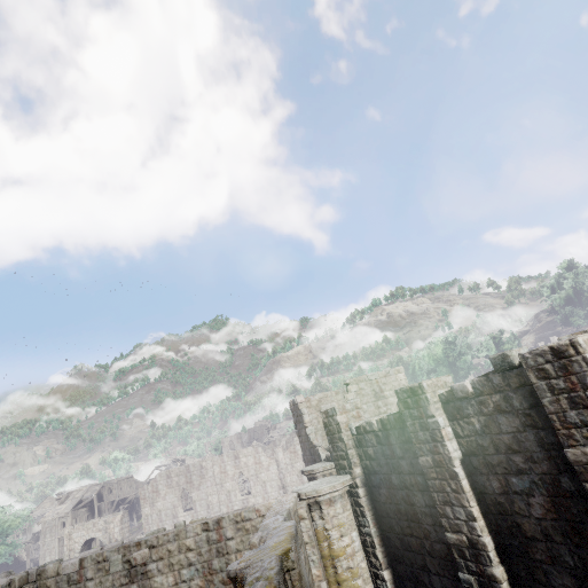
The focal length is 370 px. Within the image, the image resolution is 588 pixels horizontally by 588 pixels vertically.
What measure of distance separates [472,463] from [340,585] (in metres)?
6.63

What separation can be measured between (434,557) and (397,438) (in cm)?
349

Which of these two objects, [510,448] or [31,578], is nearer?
[510,448]

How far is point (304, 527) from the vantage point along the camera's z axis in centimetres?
1215

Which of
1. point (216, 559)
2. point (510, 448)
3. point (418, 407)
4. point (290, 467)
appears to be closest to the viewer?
point (510, 448)

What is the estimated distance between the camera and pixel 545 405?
7.71 m

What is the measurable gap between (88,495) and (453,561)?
67682 millimetres

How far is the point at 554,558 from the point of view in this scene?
8.05 metres

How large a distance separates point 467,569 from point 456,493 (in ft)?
6.39

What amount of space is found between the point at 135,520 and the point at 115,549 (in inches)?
2624

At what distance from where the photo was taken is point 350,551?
495 inches

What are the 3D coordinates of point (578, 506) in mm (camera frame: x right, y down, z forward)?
(6012, 4521, 7590)

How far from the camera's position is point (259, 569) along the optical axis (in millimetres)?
7347

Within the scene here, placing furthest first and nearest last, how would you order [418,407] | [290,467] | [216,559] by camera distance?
1. [290,467]
2. [216,559]
3. [418,407]

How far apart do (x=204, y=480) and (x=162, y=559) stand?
41557 millimetres

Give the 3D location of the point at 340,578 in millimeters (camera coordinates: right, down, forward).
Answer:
(1598, 9647, 12233)

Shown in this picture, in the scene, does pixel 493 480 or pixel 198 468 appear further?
pixel 198 468

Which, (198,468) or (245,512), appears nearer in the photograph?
(245,512)

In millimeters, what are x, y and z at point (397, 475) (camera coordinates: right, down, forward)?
(3495, 6179, 12250)

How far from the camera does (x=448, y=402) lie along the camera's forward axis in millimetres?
10287

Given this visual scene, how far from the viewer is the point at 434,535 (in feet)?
35.9

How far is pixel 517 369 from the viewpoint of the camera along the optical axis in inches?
337

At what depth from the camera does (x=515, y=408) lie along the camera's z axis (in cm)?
866
